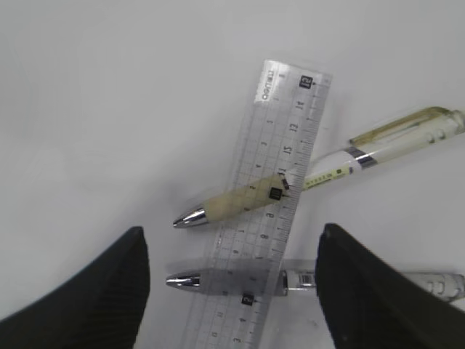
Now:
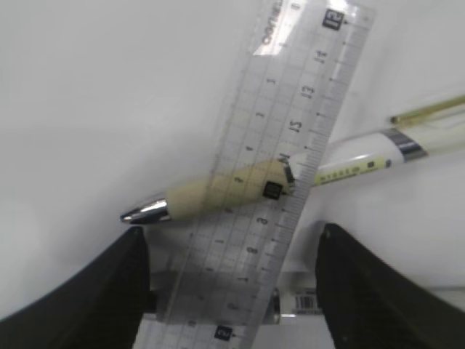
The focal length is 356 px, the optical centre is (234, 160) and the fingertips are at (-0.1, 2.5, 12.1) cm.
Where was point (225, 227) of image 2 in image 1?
[245, 221]
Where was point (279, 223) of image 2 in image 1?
[281, 216]
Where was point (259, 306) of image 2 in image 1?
[271, 277]
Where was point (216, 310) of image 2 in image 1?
[242, 281]
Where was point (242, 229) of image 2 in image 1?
[256, 222]
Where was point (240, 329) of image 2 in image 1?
[259, 296]
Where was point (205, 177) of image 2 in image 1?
[230, 186]
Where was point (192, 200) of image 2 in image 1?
[222, 203]
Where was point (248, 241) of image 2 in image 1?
[261, 230]
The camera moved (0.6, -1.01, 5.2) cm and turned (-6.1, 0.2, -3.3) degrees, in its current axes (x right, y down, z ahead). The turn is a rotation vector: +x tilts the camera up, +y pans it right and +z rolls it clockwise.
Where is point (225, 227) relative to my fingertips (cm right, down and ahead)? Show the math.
Match in image 1: (245, 221)
Lens distortion: small
With the camera's turn undone = (245, 221) rotated by (6.1, -0.2, 3.3) degrees = (241, 183)
Parallax in y = 183 - 227 = -44 px
Pixels from centre = 183 - 160 = 23 px
Depth = (focal length * move down - pixels from centre * move ahead) / parallax = (356 * (-1.01) - 23 * 5.2) / (-44) = (-359.56 - 119.6) / (-44) = -479.16 / (-44) = 10.9 cm
Right of the camera = (x - centre x) * depth / focal length = (225 - 234) * 10.9 / 356 = -0.3 cm
Down from the camera = (y - centre y) * depth / focal length = (227 - 160) * 10.9 / 356 = 2.1 cm
From the fingertips = (right, down, depth) - fingertips = (-0.3, 2.1, 10.9) - (-0.1, 2.5, 12.1) = (-0.2, -0.4, -1.2) cm
Between the fingers? yes
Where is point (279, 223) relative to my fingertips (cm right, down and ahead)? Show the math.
Match in image 1: (281, 216)
Lens distortion: small
With the camera's turn undone = (281, 216) rotated by (6.1, -0.2, 3.3) degrees = (277, 180)
Parallax in y = 180 - 223 = -43 px
Pixels from centre = 180 - 160 = 20 px
Depth = (focal length * move down - pixels from centre * move ahead) / parallax = (356 * (-1.01) - 20 * 5.2) / (-43) = (-359.56 - 104) / (-43) = -463.56 / (-43) = 10.8 cm
Right of the camera = (x - centre x) * depth / focal length = (279 - 234) * 10.8 / 356 = 1.4 cm
Down from the camera = (y - centre y) * depth / focal length = (223 - 160) * 10.8 / 356 = 1.9 cm
From the fingertips = (right, down, depth) - fingertips = (1.4, 1.9, 10.8) - (-0.1, 2.5, 12.1) = (1.5, -0.6, -1.3) cm
Between the fingers? maybe
